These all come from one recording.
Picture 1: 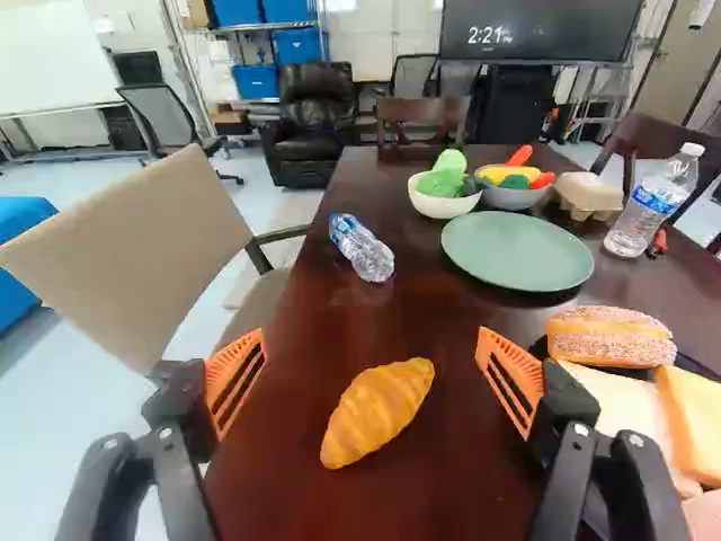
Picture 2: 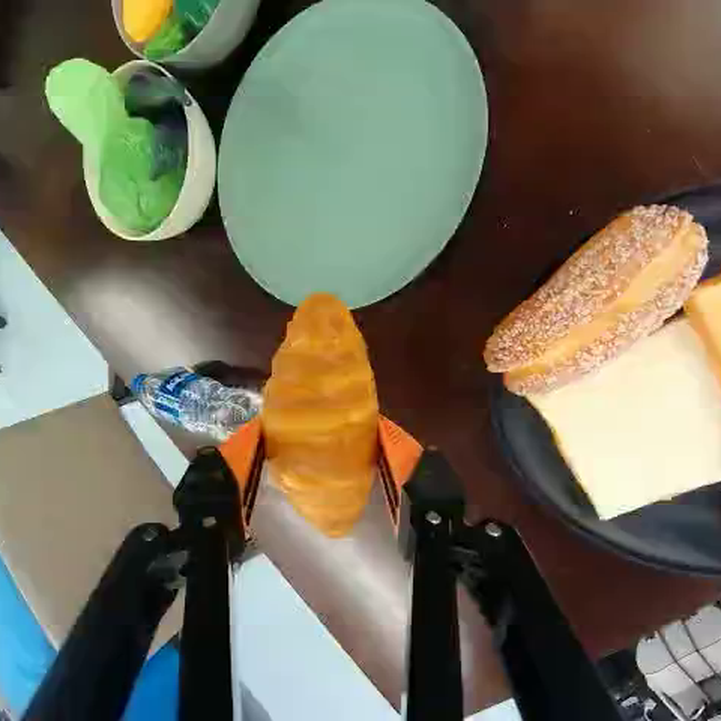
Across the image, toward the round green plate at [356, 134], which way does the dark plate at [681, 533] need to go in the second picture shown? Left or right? Left
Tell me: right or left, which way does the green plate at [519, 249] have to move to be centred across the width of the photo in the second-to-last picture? Left
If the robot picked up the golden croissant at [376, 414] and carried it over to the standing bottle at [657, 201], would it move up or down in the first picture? Up
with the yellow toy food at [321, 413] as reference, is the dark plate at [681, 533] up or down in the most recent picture Down
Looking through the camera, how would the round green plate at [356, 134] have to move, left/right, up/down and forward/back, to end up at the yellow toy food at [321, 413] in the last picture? Left 3.2cm; down 22.6cm; back 14.9cm
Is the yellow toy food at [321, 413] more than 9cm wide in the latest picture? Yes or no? No
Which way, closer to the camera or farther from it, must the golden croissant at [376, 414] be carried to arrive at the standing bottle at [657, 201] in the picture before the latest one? Farther
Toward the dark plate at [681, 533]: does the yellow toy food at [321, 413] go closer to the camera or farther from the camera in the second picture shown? Farther
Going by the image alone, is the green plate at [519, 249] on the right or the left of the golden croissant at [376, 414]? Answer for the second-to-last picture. Right
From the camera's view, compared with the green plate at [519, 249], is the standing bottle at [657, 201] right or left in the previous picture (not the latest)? Right
